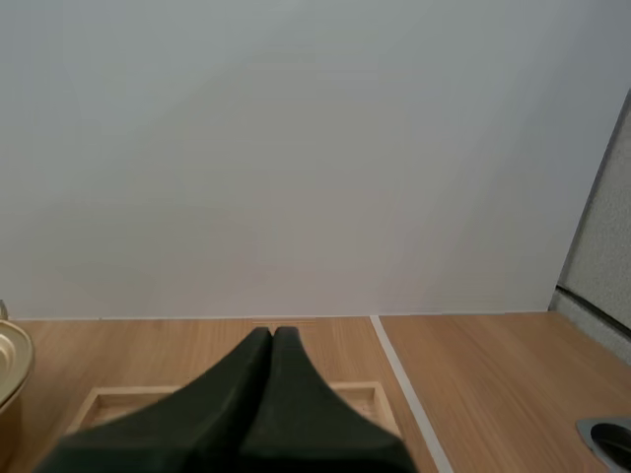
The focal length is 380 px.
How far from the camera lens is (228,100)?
0.381m

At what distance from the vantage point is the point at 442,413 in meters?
0.361

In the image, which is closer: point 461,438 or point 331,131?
point 461,438

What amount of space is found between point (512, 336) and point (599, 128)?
0.265 metres

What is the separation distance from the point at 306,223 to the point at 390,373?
191 mm

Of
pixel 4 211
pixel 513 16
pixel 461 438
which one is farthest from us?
pixel 4 211

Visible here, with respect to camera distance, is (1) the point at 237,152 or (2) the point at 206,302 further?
(2) the point at 206,302

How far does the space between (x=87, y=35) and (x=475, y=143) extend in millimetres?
402

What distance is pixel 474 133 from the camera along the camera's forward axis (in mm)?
418

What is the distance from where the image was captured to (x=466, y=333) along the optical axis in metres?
0.490

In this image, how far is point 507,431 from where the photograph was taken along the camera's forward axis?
13.64 inches

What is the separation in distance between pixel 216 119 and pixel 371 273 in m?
0.257

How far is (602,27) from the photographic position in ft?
1.235

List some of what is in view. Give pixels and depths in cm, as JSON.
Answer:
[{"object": "tray", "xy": [114, 402], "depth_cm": 32.9}]

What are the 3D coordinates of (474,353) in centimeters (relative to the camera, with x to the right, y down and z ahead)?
(18.6, 13.4, 45.1)

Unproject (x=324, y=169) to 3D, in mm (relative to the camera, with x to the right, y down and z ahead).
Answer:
(8, -78, 421)

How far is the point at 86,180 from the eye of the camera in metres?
0.401

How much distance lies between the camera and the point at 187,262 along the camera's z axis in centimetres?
45.4
